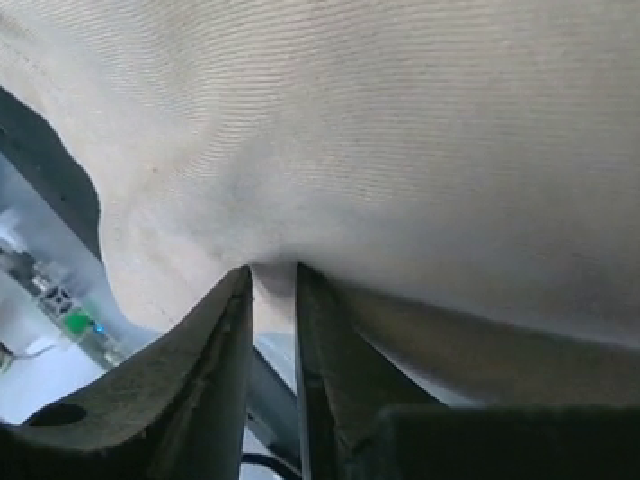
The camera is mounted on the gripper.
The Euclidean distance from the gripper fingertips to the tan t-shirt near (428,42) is 0.082 m.
